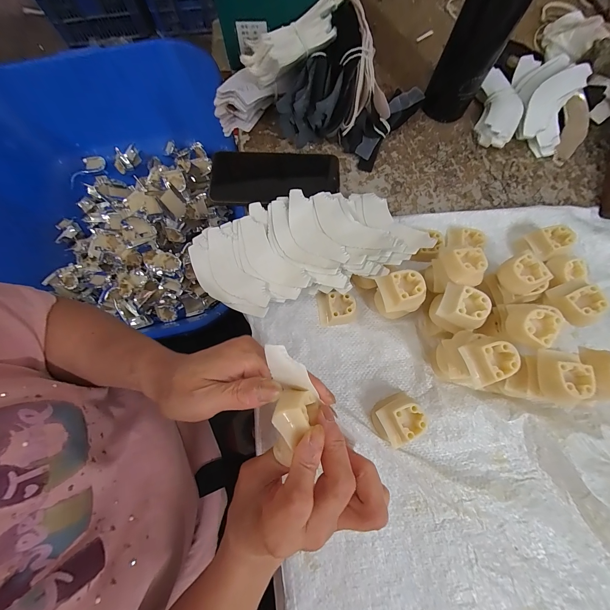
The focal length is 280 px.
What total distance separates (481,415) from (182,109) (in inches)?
32.42

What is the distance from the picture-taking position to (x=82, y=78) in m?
0.564

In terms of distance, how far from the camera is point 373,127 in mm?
379

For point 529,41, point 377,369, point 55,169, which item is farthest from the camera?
point 55,169

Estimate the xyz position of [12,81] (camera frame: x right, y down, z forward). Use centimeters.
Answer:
(-56.6, -43.2, 54.6)

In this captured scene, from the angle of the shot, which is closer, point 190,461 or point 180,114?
point 190,461

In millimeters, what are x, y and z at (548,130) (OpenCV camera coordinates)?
(331, -237, 383)

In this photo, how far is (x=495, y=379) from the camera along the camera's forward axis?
0.239m

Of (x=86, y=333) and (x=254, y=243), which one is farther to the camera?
(x=254, y=243)

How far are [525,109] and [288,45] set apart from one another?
33.2cm

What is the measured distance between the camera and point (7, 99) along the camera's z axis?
56.0 cm

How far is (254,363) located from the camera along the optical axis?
19.7cm

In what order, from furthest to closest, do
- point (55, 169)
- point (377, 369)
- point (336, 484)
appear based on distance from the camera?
point (55, 169), point (377, 369), point (336, 484)

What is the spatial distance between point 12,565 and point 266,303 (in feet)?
0.827

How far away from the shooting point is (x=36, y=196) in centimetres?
64.0

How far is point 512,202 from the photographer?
376 mm

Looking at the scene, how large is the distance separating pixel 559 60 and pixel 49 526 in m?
0.750

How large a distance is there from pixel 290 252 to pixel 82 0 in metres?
1.738

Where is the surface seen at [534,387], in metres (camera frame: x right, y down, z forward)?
(0.209, 0.075, 0.256)

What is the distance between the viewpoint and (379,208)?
34.0 centimetres

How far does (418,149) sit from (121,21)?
1748mm

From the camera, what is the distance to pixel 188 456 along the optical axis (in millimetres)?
334
